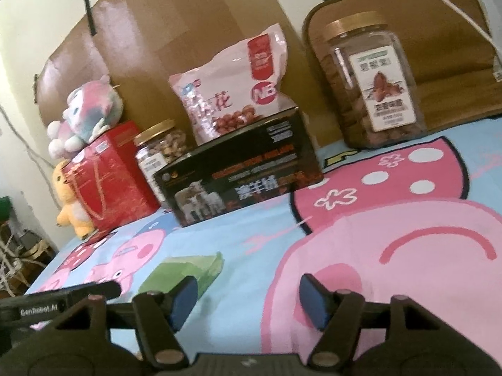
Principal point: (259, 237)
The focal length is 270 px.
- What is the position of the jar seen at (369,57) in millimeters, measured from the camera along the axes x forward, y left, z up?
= (238, -138, 184)
